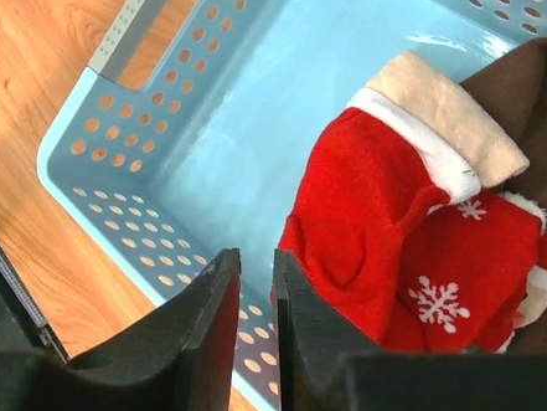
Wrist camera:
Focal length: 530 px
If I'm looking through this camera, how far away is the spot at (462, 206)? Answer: approximately 22.2cm
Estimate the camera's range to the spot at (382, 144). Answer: approximately 21.8cm
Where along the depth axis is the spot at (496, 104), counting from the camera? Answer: approximately 23.5cm
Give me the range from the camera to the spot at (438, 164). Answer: approximately 21.1cm
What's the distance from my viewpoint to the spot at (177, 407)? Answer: approximately 6.5cm
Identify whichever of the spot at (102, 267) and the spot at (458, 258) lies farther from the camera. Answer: the spot at (102, 267)
